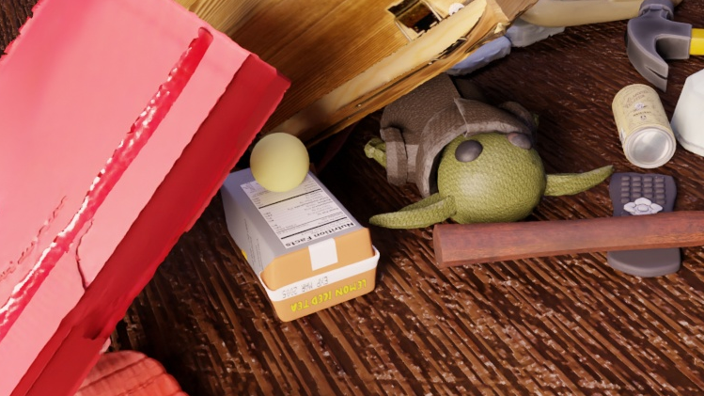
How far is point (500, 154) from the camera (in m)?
0.59
